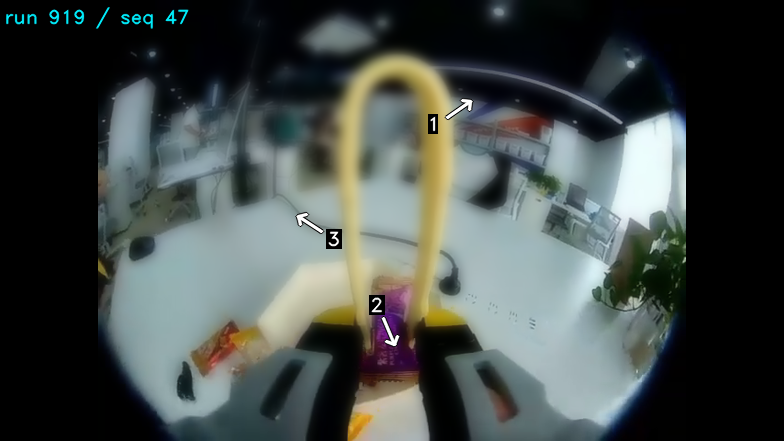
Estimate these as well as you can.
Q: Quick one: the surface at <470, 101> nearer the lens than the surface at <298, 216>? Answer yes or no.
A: no
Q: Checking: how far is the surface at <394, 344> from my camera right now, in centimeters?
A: 9.2
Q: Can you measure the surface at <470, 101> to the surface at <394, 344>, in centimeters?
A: 546.4
